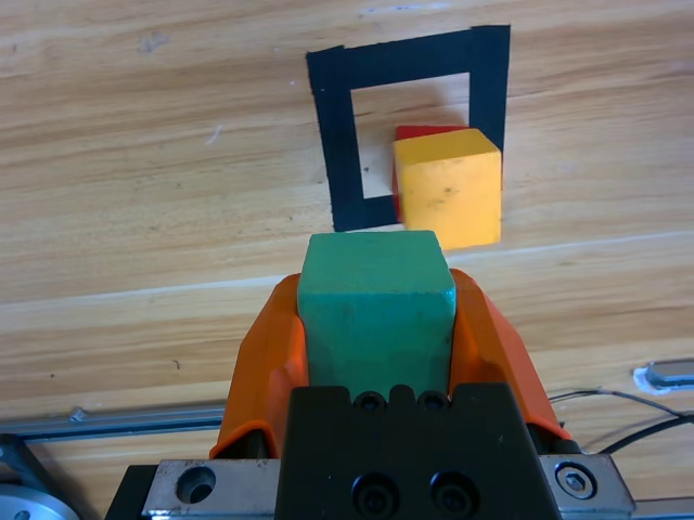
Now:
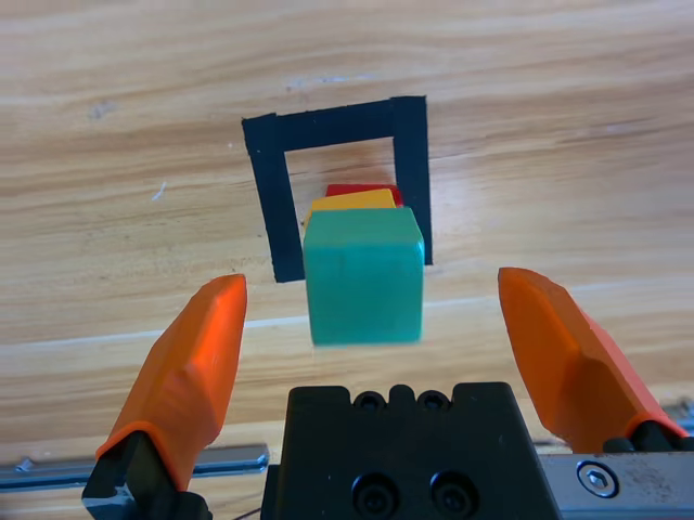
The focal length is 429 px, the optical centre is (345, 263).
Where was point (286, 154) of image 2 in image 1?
[353, 92]
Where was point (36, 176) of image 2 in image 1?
[81, 118]
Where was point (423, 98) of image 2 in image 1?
[507, 27]
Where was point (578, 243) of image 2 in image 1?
[654, 189]
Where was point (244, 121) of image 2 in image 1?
[309, 55]
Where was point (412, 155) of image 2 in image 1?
[489, 93]
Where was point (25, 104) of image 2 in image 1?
[68, 36]
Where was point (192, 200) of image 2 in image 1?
[249, 144]
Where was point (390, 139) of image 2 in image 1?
[467, 75]
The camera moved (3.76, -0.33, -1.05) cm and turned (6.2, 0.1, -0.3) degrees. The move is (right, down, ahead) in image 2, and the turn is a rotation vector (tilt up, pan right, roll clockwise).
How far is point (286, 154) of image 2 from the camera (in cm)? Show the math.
Same point in image 1: (353, 92)
Lens distortion: small
With the camera's turn undone = (353, 92) rotated by (-6.2, -0.1, 0.3) degrees = (353, 144)
Parallax in x = 353 - 286 = 67 px
Pixels from centre = 353 - 345 = 8 px
Depth = (focal length * move right - pixels from centre * move ahead) / parallax = (429 * 3.76 - 8 * (-1.05)) / 67 = (1613.04 - (-8.4)) / 67 = 1621.44 / 67 = 24.2 cm
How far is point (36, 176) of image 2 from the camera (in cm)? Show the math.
Same point in image 1: (81, 118)
Lens distortion: small
With the camera's turn undone = (81, 118) rotated by (-6.2, -0.1, 0.3) degrees = (89, 167)
Parallax in x = 89 - 36 = 53 px
Pixels from centre = 89 - 345 = -256 px
Depth = (focal length * move right - pixels from centre * move ahead) / parallax = (429 * 3.76 - (-256) * (-1.05)) / 53 = (1613.04 - 268.8) / 53 = 1344.24 / 53 = 25.4 cm
